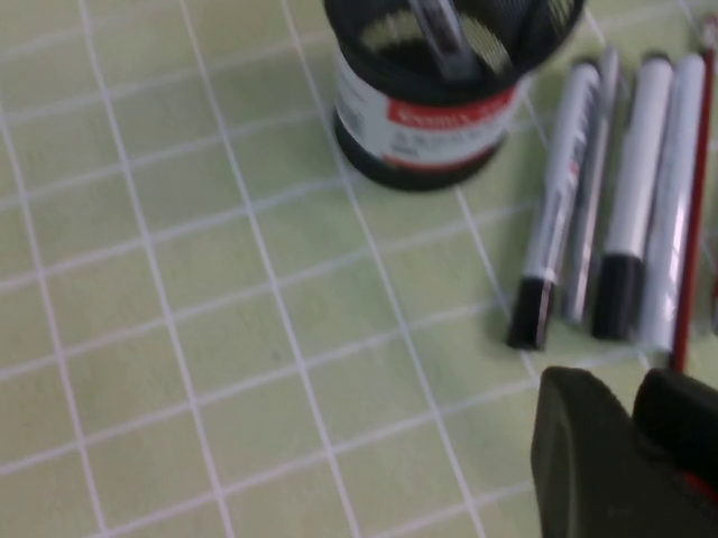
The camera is 29.3 cm above the table.
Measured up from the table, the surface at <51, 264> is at 0.0 cm.
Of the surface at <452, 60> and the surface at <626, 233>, the surface at <626, 233> is lower.
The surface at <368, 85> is 7.8 cm above the table.
